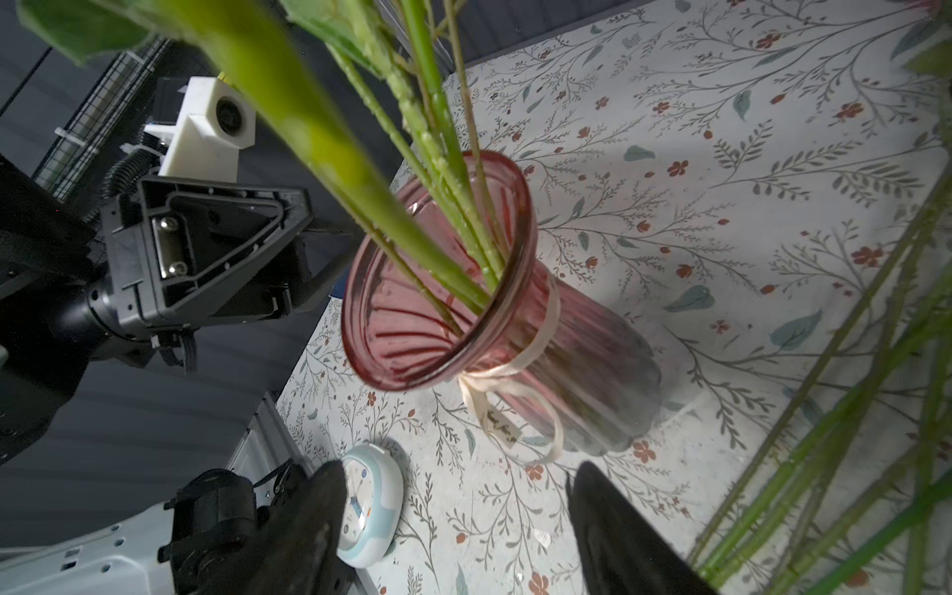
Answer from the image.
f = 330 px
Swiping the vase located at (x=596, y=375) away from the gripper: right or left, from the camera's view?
Right

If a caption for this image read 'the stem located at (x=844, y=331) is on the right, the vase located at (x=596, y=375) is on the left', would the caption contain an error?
No

